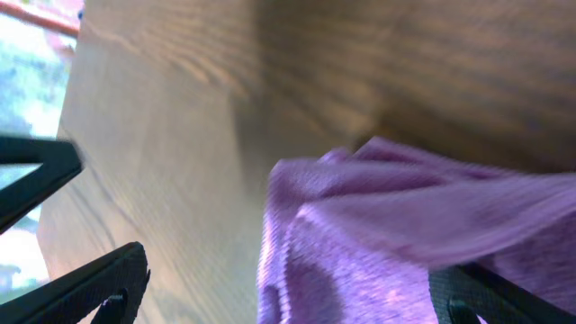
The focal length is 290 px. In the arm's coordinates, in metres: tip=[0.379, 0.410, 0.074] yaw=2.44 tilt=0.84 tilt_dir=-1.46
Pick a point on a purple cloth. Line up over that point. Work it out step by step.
Purple cloth: at (389, 211)
Spot straight below the gripper: (379, 239)
Error right in the image ≈ 0.019 m
Error up in the image ≈ 0.016 m
Image right, in the arm's axes = (cos(yaw), sin(yaw)) = (cos(2.44), sin(2.44)) = (-0.764, 0.645)
Image up, in the arm's axes = (-sin(yaw), cos(yaw)) = (-0.645, -0.764)
Move = error right × image right + error up × image up = 0.019 × (-0.764, 0.645) + 0.016 × (-0.645, -0.764) = (-0.025, 0.000) m
Goal = tip + move = (0.379, 0.410) + (-0.025, 0.000) = (0.354, 0.410) m
Length of the move = √((-0.025)² + 0.000²) = 0.025 m
Lined up to begin with (within 0.02 m)? 0.025 ≥ 0.02, so no
